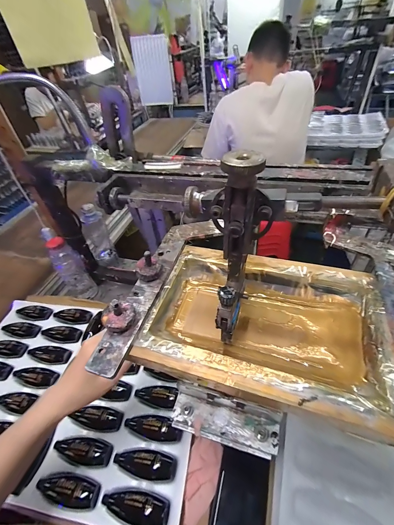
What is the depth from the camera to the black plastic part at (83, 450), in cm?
43.2
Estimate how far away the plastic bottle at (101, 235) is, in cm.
69.2
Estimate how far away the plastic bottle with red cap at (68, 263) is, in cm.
65.7
